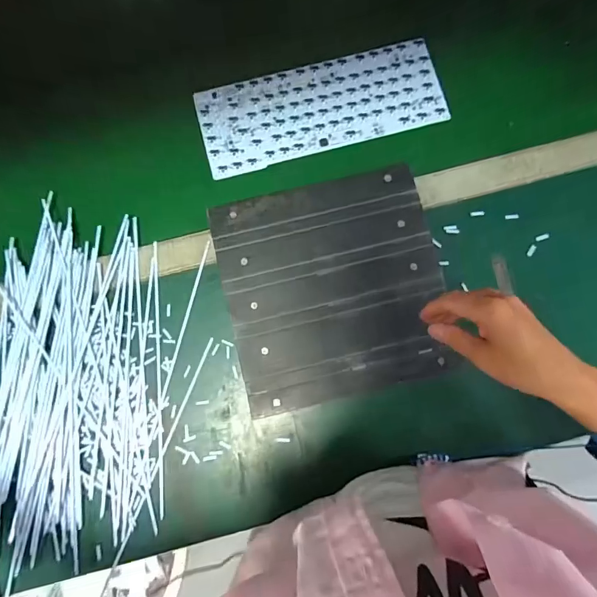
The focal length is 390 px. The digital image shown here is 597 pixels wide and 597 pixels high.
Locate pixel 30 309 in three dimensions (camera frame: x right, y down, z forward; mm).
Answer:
(-314, 13, 460)

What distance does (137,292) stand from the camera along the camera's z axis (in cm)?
46.4

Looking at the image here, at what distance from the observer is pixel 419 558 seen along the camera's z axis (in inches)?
9.14

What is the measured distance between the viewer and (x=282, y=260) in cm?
46.1

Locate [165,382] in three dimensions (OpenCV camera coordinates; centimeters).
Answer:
(-15.3, 9.6, 44.9)

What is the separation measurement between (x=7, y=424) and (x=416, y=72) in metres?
0.65

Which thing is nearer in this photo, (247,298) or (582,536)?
(582,536)

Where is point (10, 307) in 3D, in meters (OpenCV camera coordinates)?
(-0.338, 0.011, 0.460)

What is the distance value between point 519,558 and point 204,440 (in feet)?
1.12

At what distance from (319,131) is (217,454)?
41.1 cm

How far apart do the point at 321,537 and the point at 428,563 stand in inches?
2.44

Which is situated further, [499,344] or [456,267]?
[456,267]

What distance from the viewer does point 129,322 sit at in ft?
1.50

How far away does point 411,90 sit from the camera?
50.9 cm

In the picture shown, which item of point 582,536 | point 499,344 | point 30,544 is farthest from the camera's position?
point 30,544

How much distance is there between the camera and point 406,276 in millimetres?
449

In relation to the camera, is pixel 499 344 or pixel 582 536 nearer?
pixel 582 536

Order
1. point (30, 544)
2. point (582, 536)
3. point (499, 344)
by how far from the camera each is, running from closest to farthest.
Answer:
point (582, 536)
point (499, 344)
point (30, 544)

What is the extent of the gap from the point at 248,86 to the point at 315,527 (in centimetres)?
50.5

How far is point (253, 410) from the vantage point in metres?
0.43

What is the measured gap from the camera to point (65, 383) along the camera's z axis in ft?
1.45

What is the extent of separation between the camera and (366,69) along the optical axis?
51.5 centimetres

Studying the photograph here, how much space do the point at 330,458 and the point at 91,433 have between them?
0.887 feet
